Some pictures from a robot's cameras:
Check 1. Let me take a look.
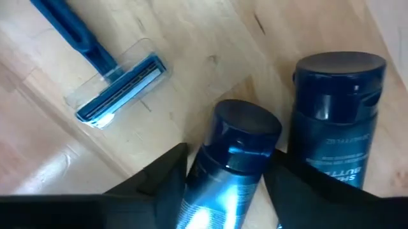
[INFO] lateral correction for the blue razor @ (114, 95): left
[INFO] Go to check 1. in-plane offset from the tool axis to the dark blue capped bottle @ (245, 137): right by 4 millimeters, up by 24 millimeters
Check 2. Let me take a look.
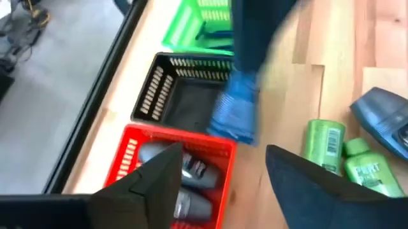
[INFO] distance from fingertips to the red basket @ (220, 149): 140 millimeters
